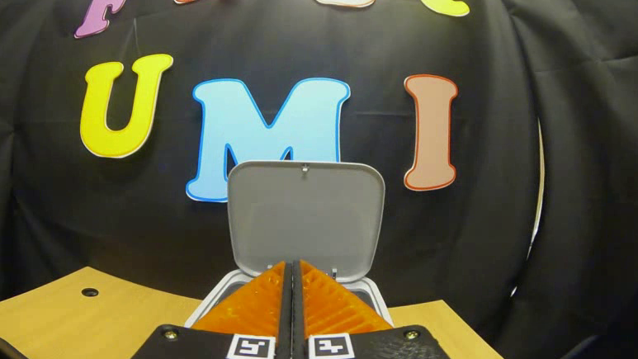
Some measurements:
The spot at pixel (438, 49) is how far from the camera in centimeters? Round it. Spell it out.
Fifty-four centimetres.
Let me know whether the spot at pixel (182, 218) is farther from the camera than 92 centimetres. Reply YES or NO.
NO.
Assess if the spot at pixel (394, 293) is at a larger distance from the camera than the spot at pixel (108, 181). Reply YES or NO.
YES.
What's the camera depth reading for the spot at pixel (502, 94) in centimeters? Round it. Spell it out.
Fifty-five centimetres.
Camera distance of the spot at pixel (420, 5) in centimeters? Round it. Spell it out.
Fifty-three centimetres.
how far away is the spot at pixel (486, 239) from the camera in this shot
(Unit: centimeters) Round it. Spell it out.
Sixty centimetres.
